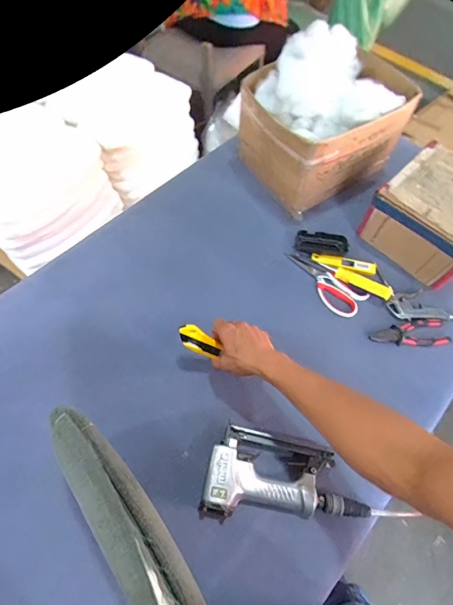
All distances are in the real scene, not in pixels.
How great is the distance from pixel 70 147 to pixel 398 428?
4.573 feet

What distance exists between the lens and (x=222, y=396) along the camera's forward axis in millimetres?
604

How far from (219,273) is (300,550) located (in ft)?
1.683

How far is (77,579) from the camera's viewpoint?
19.79 inches

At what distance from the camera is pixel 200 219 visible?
0.845 meters

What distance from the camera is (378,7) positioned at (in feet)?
6.148

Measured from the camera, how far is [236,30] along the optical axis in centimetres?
162.1

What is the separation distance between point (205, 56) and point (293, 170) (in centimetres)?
116.8

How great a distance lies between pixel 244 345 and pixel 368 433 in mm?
207

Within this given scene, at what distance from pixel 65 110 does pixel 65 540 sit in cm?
147.7

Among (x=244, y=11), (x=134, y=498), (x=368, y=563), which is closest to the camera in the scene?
(x=134, y=498)

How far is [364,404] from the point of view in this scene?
1.318 feet

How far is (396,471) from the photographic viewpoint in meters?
0.363

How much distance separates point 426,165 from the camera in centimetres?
70.5

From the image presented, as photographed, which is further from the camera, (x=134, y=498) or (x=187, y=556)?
(x=187, y=556)

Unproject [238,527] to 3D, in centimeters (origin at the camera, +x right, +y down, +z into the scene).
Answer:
(1.9, 35.0, 54.0)

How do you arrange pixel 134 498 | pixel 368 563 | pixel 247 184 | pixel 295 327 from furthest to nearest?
pixel 368 563, pixel 247 184, pixel 295 327, pixel 134 498

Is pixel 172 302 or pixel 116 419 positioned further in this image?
pixel 172 302

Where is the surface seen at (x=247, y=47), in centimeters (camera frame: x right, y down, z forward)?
(10.1, -124.8, 170.1)

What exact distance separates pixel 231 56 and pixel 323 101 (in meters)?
1.287

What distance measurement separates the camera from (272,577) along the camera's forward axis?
0.511 metres

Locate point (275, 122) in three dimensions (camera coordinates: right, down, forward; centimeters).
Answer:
(9.4, -34.5, 66.7)

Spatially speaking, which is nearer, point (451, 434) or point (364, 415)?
point (364, 415)
